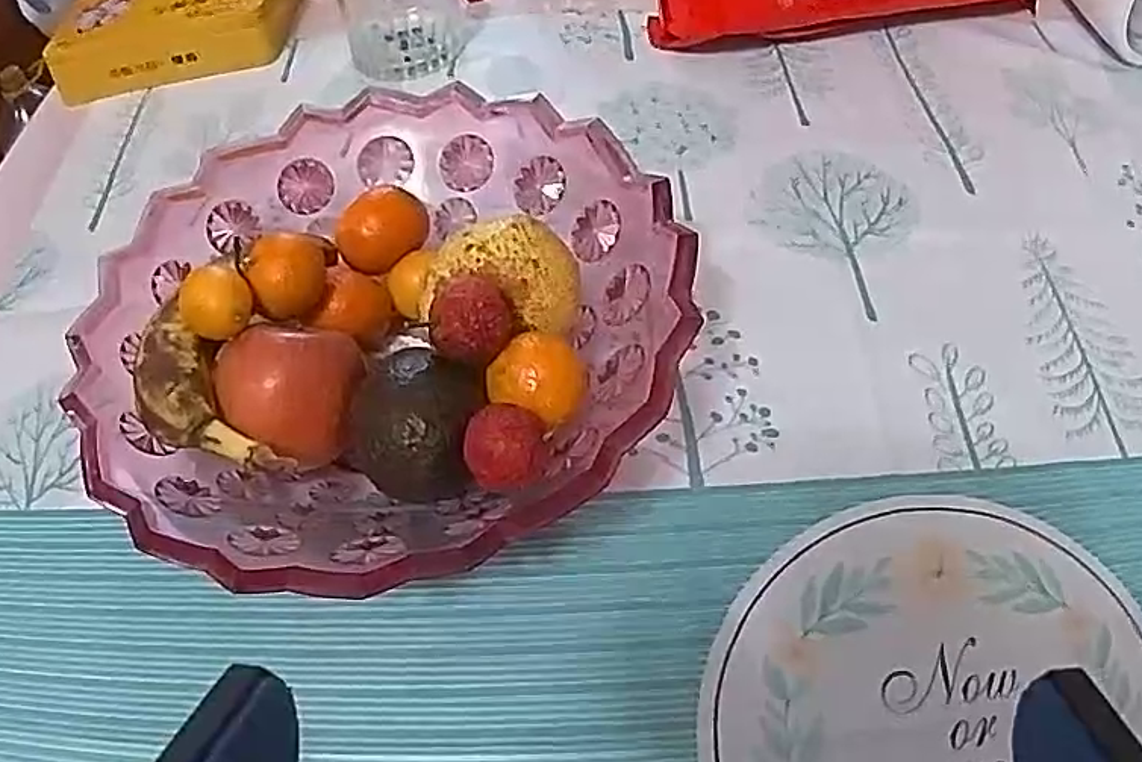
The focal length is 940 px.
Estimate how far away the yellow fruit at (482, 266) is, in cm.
40.4
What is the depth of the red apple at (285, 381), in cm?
38.4
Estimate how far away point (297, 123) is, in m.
0.439
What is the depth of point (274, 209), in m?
0.442
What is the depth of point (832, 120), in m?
0.546
